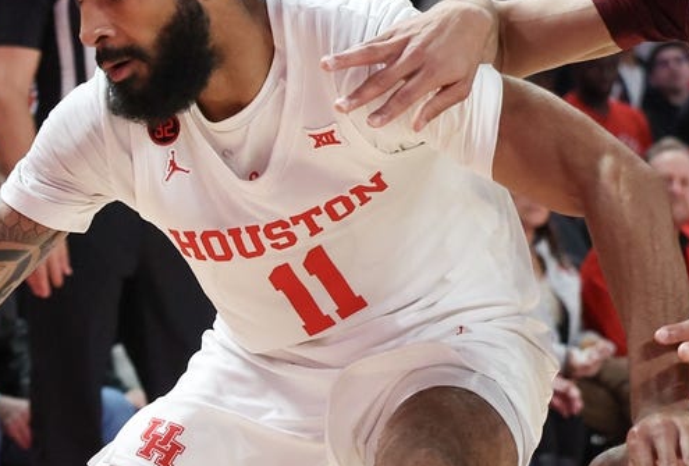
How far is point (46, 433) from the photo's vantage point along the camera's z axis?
35.5 ft

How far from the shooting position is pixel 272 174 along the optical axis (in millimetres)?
6985

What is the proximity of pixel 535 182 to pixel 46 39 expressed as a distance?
14.2ft

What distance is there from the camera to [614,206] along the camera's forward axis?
6.49 m

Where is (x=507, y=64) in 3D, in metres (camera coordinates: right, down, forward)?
(0.32, -0.33, 7.47)

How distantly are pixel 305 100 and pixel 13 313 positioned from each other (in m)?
6.23

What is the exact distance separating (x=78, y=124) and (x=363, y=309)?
0.66 m

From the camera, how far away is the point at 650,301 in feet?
20.9

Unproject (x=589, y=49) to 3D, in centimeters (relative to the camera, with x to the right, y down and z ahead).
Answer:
(48, -36, 758)

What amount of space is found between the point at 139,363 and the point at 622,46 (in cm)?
363

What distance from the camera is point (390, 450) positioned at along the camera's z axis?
6.51 metres

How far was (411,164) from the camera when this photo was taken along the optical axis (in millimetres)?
7124

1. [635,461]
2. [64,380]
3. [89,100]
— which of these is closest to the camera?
[635,461]

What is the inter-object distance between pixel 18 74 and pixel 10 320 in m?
2.57

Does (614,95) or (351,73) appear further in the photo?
(614,95)

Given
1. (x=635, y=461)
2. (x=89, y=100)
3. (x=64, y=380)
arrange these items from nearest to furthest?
(x=635, y=461) → (x=89, y=100) → (x=64, y=380)

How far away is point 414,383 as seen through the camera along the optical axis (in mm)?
6827

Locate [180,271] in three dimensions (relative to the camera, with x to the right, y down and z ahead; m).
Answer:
(-0.46, 0.11, 10.77)

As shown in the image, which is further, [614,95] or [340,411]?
[614,95]

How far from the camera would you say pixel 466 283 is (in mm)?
7177

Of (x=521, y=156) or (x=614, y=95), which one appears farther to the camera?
(x=614, y=95)

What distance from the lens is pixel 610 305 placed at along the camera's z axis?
14.9 metres

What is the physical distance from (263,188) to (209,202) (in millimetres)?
138
